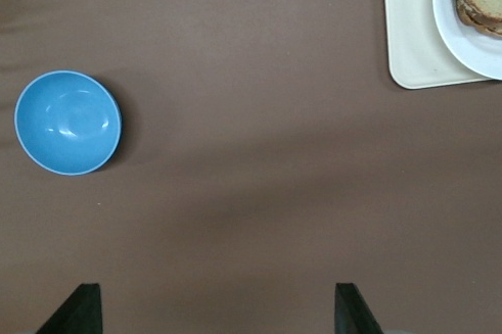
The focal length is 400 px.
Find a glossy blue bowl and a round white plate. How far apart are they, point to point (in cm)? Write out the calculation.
Glossy blue bowl: pixel (67, 116), depth: about 54.1 cm
Round white plate: pixel (497, 58), depth: about 52.6 cm
Difference across the image: about 58.6 cm
Depth difference = 54.1 - 52.6 = 1.5 cm
Straight-line distance = sqrt(difference across the image^2 + depth difference^2) = sqrt(58.6^2 + 1.5^2) = 58.6 cm
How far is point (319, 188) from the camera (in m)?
0.566
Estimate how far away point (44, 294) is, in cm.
59.3
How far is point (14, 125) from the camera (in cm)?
55.2
